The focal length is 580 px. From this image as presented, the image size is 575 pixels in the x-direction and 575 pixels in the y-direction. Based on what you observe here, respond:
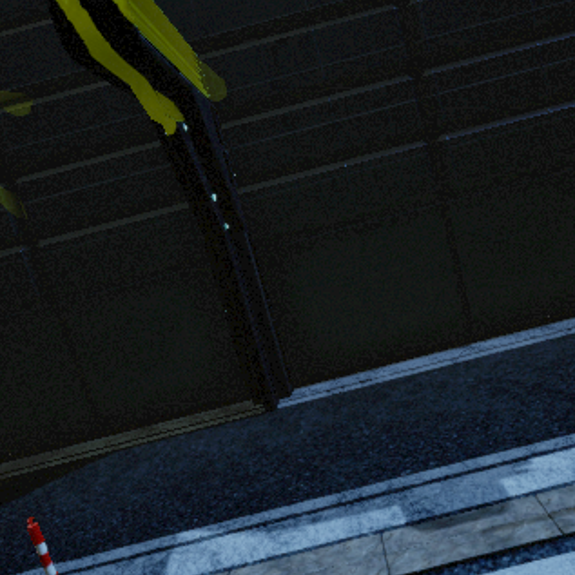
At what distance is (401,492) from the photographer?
16.6 feet

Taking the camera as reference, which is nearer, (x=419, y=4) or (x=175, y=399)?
(x=419, y=4)

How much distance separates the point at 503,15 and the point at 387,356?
16.8 ft

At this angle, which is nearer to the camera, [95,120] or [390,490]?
[390,490]

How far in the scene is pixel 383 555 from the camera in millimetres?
4217

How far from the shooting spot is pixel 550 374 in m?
6.66

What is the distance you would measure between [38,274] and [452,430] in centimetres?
635

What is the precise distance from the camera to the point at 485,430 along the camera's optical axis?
18.8ft

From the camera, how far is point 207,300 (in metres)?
8.92

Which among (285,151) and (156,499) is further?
(285,151)

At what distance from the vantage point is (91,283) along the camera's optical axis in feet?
28.8

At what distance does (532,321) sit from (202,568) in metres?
6.35

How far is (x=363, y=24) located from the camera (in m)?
8.04

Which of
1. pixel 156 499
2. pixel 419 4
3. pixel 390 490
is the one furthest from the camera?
pixel 419 4

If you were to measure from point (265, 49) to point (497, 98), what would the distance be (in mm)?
3315

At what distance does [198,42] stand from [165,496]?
19.5ft

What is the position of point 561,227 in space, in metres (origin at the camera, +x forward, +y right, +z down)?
(8.49, 4.15, -0.89)

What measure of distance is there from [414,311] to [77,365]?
5.29 metres

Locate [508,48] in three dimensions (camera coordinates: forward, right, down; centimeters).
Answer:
(806, 313, -334)

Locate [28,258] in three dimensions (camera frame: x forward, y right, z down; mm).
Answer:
(8784, -3739, -396)

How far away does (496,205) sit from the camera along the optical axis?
27.9 ft

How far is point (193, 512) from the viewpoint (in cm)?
583

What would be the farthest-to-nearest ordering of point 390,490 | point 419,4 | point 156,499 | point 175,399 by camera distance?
point 175,399 > point 419,4 > point 156,499 > point 390,490
